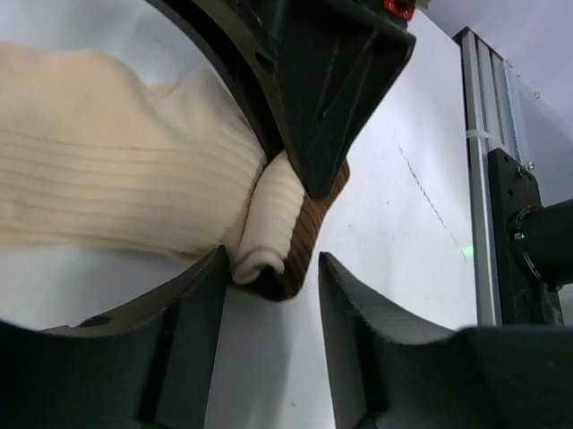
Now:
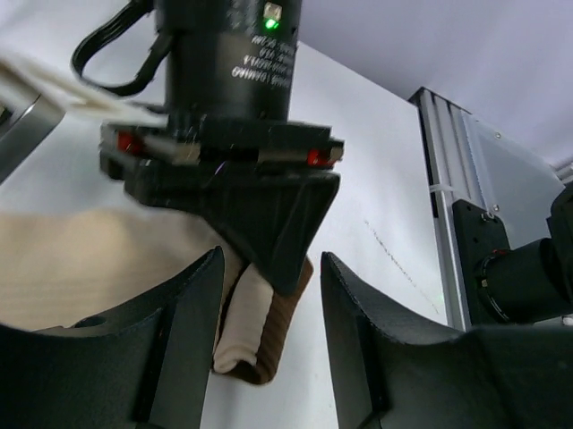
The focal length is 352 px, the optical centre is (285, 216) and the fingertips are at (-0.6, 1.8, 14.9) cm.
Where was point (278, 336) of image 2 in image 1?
[307, 244]
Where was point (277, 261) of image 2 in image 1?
[316, 150]
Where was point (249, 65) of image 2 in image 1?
out of view
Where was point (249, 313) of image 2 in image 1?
[277, 208]
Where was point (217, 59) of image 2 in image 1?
out of view
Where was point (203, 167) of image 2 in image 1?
out of view
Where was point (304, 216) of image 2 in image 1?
[356, 97]
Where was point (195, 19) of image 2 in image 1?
out of view
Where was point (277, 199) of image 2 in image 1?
[332, 55]
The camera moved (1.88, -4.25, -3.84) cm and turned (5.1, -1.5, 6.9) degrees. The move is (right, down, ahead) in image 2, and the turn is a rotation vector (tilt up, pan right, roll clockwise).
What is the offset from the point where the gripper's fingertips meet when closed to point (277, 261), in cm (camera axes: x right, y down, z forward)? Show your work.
In image 1: (316, 150)
Lens distortion: small
Corrected for the turn = (316, 150) rotated by (-5.1, 1.5, -6.9) degrees = (319, 178)
Parallax in y = 178 - 261 = -83 px
Pixels from centre = 178 - 216 = -38 px
Depth = (focal length * move down - pixels from centre * move ahead) / parallax = (352 * (-4.25) - (-38) * (-3.84)) / (-83) = (-1496 - 145.92) / (-83) = -1641.92 / (-83) = 19.8 cm
Right of the camera = (x - centre x) * depth / focal length = (277 - 285) * 19.8 / 352 = -0.5 cm
Down from the camera = (y - centre y) * depth / focal length = (261 - 216) * 19.8 / 352 = 2.5 cm
Offset = (right, down, depth) - fingertips = (-0.5, 2.5, 19.8) - (-0.6, 1.8, 14.9) = (0.1, 0.7, 4.9) cm
Is that point where the fingertips would close? no
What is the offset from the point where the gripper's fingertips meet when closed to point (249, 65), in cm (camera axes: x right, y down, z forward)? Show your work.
In image 1: out of view, so can't triangulate
Depth: about 13.6 cm
Right of the camera = (x - centre x) * depth / focal length = (249 - 285) * 13.6 / 352 = -1.4 cm
Down from the camera = (y - centre y) * depth / focal length = (65 - 216) * 13.6 / 352 = -5.8 cm
Offset = (right, down, depth) - fingertips = (-1.4, -5.8, 13.6) - (-0.6, 1.8, 14.9) = (-0.8, -7.6, -1.3) cm
Is that point where the fingertips would close? no
